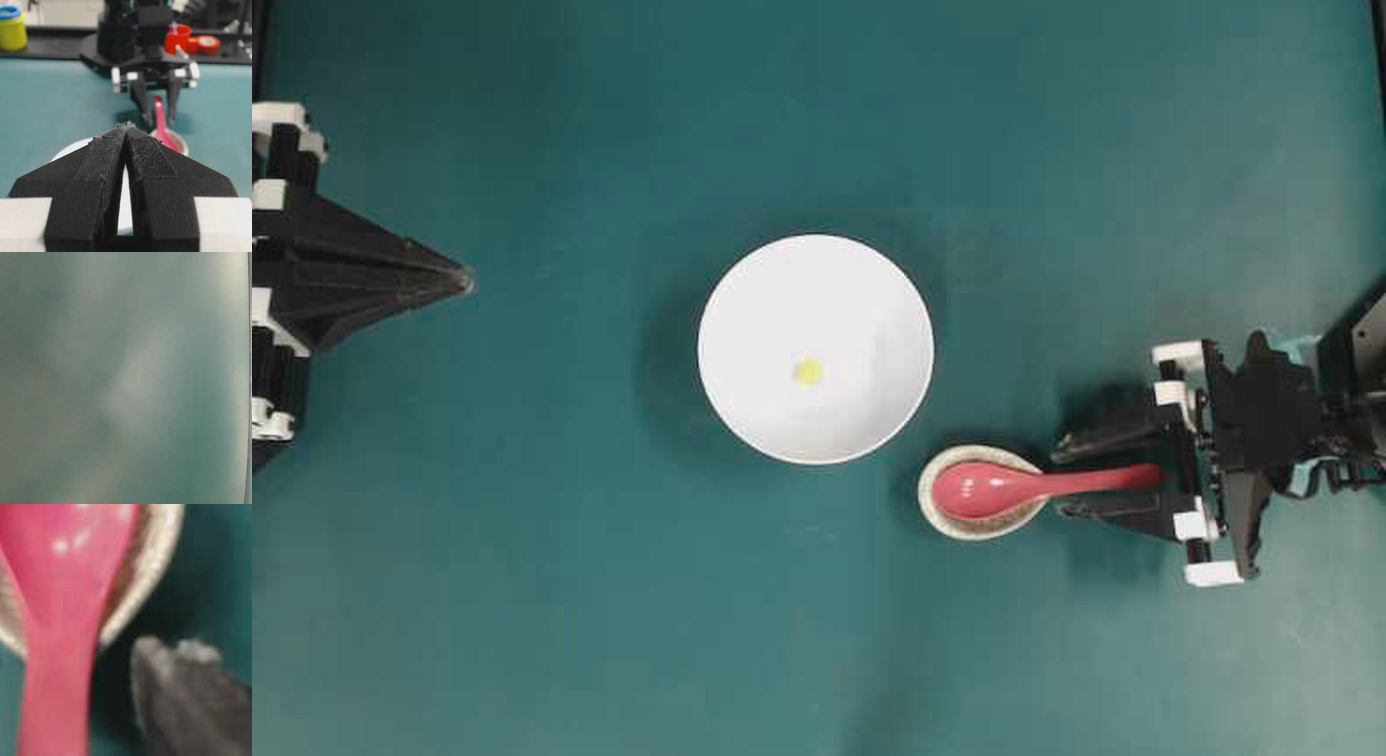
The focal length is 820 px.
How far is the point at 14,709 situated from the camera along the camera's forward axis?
19.0 centimetres

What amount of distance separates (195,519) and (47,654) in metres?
0.071

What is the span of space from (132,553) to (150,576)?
1.4 cm

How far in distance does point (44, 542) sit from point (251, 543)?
0.057 meters

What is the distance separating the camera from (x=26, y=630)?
0.180 metres

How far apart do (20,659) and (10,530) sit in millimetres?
31

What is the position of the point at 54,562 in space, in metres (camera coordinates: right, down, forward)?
(-0.017, -0.016, 0.193)

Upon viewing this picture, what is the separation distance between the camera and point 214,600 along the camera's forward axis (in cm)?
20.7

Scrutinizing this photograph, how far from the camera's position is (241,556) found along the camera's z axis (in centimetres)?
21.5

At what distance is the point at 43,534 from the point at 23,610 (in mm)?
23

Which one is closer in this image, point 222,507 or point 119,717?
point 119,717

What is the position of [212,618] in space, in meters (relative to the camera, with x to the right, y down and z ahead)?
(0.021, -0.003, 0.204)

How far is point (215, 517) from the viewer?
224 millimetres

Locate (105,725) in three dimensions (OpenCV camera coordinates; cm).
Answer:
(-0.5, 2.2, 18.7)

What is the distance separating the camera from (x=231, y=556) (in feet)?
0.707

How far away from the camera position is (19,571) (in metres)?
0.188

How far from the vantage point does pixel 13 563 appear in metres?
0.189

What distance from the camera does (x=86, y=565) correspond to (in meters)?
0.192
